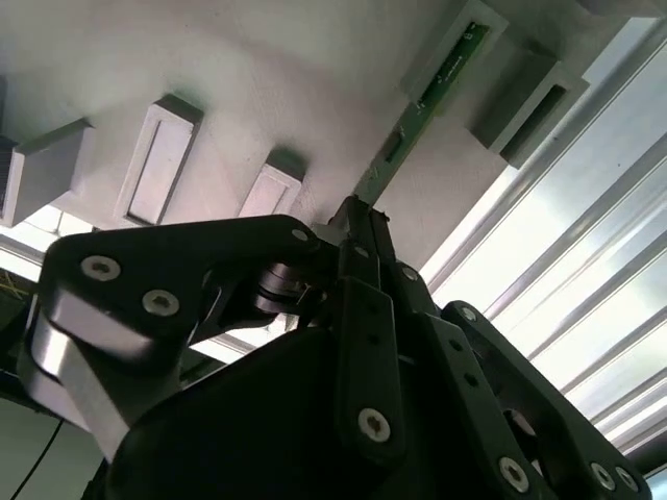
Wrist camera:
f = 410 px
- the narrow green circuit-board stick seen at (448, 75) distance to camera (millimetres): 136
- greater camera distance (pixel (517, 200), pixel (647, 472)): pixel (647, 472)
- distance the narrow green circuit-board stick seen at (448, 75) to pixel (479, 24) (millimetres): 17
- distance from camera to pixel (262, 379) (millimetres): 73
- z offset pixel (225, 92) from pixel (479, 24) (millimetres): 34
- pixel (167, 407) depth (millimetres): 61
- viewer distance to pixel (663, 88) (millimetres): 165
